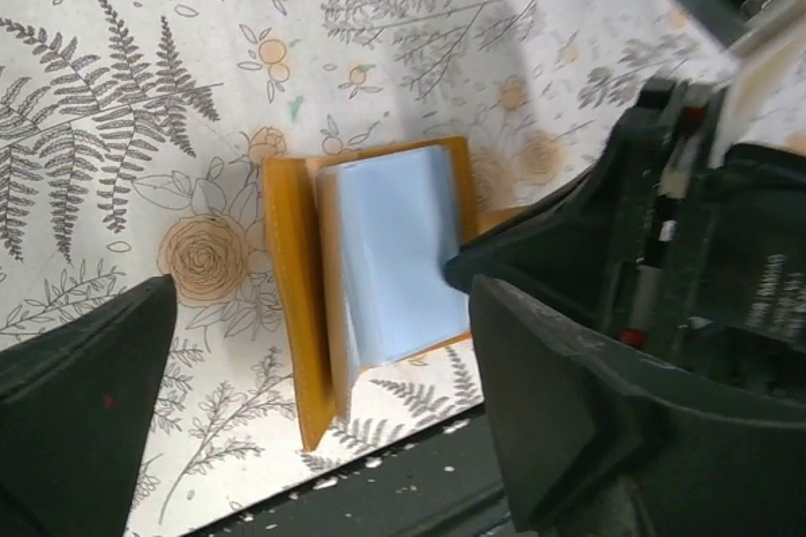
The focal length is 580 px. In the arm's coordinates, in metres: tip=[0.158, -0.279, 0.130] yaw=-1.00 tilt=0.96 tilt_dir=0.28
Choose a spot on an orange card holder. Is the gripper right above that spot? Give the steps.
Orange card holder: at (293, 269)
Going straight down, the gripper lands at: (230, 268)
Error right in the picture ~ 0.022 m
Error up in the picture ~ 0.000 m
Picture right, in the arm's axes = (cos(yaw), sin(yaw)) = (cos(-1.00), sin(-1.00)) = (0.540, -0.841)
Picture up, in the arm's axes = (-sin(yaw), cos(yaw)) = (0.841, 0.540)
Move = error right * picture right + error up * picture up = 0.022 * (0.540, -0.841) + 0.000 * (0.841, 0.540) = (0.012, -0.019) m
Goal = tip + move = (0.158, -0.279) + (0.012, -0.019) = (0.170, -0.298) m
Length of the move = sqrt(0.012**2 + (-0.019)**2) = 0.022 m
Lined up (within 0.02 m)? 0.022 >= 0.02, so no
